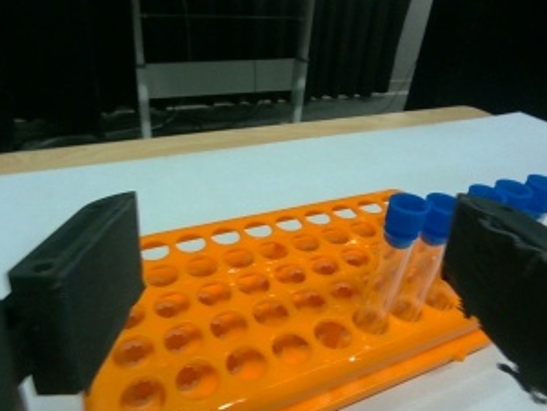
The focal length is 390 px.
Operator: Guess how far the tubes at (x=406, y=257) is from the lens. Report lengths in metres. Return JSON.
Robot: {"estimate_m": 0.177}
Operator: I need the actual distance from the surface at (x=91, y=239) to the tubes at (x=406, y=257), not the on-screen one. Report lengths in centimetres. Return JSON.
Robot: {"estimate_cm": 13.9}
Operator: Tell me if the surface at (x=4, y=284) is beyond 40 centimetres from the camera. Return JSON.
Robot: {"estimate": false}
